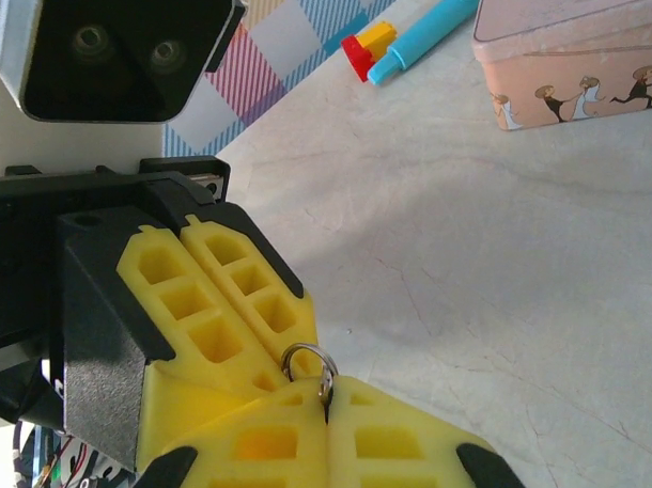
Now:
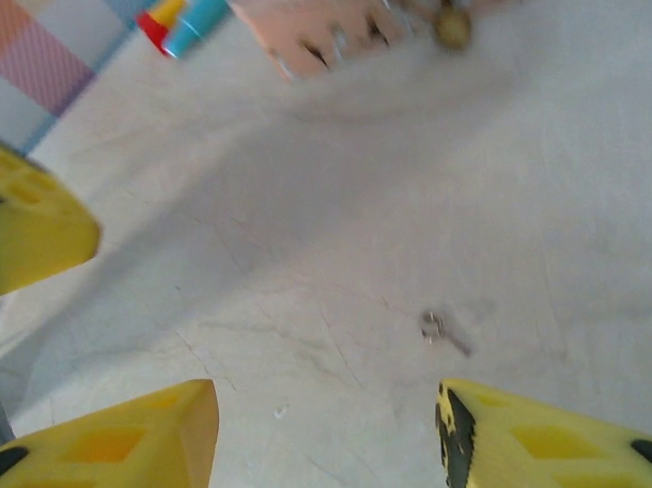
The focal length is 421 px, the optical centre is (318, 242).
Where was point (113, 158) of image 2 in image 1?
[296, 174]
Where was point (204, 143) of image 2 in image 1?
[397, 179]
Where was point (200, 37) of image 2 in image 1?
[405, 68]
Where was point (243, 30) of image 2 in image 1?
[453, 65]
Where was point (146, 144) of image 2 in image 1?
[333, 167]
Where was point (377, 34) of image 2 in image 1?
[641, 95]
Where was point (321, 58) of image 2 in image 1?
[556, 110]
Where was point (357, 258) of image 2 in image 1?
[585, 362]
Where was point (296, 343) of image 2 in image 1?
[490, 441]
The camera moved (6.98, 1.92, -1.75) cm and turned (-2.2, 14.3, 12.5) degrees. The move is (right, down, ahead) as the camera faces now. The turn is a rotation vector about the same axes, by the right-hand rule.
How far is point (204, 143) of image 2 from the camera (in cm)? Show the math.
In image 1: (397, 179)
Lens distortion: small
With the camera's turn undone = (397, 179) rotated by (2.2, -14.3, -12.5) degrees = (275, 159)
Parallax in x = 275 - 204 = 71 px
Pixels from centre = 275 - 318 = -43 px
Depth = (focal length * move right - pixels from centre * move ahead) / parallax = (421 * 6.98 - (-43) * (-1.75)) / 71 = (2938.58 - 75.25) / 71 = 2863.33 / 71 = 40.3 cm
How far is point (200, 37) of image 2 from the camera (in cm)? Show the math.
In image 1: (405, 68)
Lens distortion: small
With the camera's turn undone = (405, 68) rotated by (2.2, -14.3, -12.5) degrees = (258, 47)
Parallax in x = 258 - 200 = 58 px
Pixels from centre = 258 - 318 = -60 px
Depth = (focal length * move right - pixels from centre * move ahead) / parallax = (421 * 6.98 - (-60) * (-1.75)) / 58 = (2938.58 - 105) / 58 = 2833.58 / 58 = 48.9 cm
